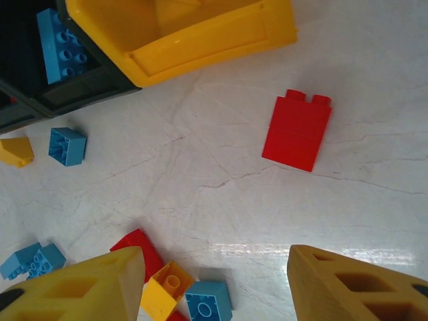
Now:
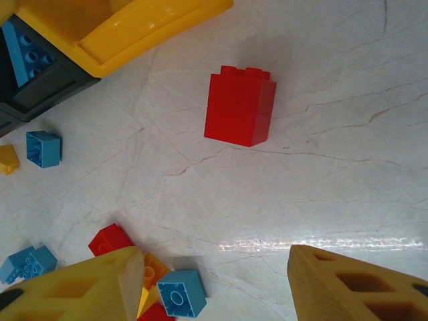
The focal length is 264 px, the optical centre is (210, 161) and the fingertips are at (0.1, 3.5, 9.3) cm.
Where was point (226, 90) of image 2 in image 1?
[291, 114]
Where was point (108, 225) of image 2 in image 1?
[132, 230]
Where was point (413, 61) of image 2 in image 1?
out of view
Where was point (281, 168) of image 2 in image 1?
[329, 191]
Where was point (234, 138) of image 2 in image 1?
[293, 160]
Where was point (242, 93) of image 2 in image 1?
[309, 119]
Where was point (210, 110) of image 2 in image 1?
[272, 130]
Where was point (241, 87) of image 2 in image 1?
[308, 113]
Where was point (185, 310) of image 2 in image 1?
out of view
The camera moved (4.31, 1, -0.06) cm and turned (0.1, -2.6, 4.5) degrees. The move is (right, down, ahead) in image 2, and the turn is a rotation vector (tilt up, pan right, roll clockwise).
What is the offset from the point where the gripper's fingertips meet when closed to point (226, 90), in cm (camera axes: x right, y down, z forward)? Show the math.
Same point in image 1: (291, 114)
Lens distortion: small
Corrected for the turn = (291, 114) rotated by (-0.1, 2.6, -4.5) degrees = (300, 107)
Parallax in x = 300 - 226 = 74 px
Pixels from centre = 300 - 210 = 90 px
Depth = (focal length * move right - pixels from centre * move ahead) / parallax = (264 * 4.31 - 90 * (-0.06)) / 74 = (1137.84 - (-5.4)) / 74 = 1143.24 / 74 = 15.4 cm
Right of the camera = (x - centre x) * depth / focal length = (226 - 210) * 15.4 / 264 = 0.9 cm
Down from the camera = (y - centre y) * depth / focal length = (90 - 161) * 15.4 / 264 = -4.1 cm
Offset = (right, down, depth) - fingertips = (0.9, -4.1, 15.4) - (0.1, 3.5, 9.3) = (0.8, -7.6, 6.1) cm
If I closed now, would that point be between the fingertips? no
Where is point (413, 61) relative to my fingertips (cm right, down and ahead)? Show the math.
Same point in image 1: out of view, so can't triangulate
Depth ≈ 13.2 cm
Right of the camera ≈ 10.3 cm
Down from the camera ≈ -5.1 cm
Offset = (right, down, depth) - fingertips = (10.3, -5.1, 13.2) - (0.1, 3.5, 9.3) = (10.2, -8.6, 3.9) cm
If I closed now, would that point be between the fingertips? no
